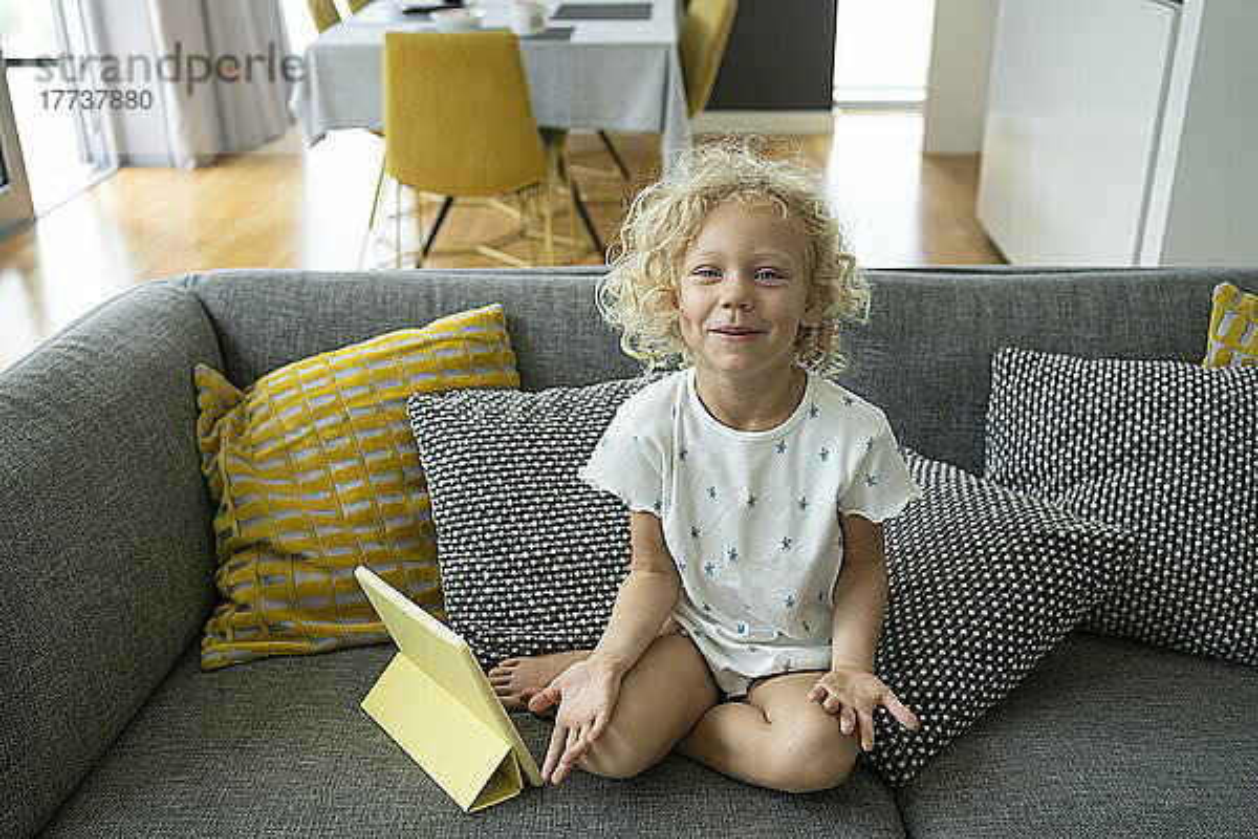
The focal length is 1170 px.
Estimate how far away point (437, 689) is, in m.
1.25
